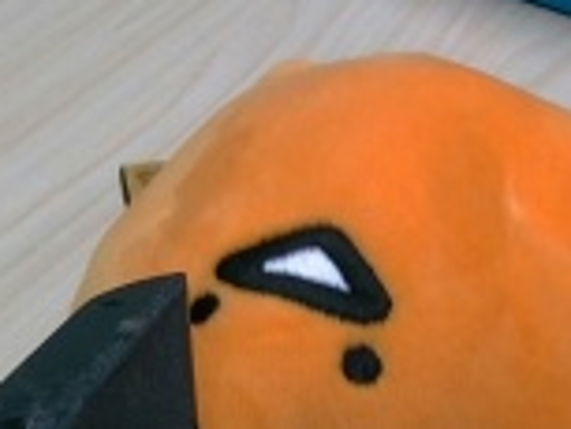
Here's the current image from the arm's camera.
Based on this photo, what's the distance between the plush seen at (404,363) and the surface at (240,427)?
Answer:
About 2.6 cm, straight-line.
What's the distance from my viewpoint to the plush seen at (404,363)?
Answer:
About 11.8 cm.
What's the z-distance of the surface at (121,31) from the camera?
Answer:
Depth: 37.1 cm.
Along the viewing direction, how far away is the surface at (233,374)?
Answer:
It's roughly 11.5 cm from the lens.
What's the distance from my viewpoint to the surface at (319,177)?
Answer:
Depth: 13.7 cm.
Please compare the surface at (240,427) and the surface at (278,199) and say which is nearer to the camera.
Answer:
It's the surface at (240,427).
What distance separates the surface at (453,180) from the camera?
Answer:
About 13.7 cm.
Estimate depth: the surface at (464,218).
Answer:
The depth is 13.2 cm.
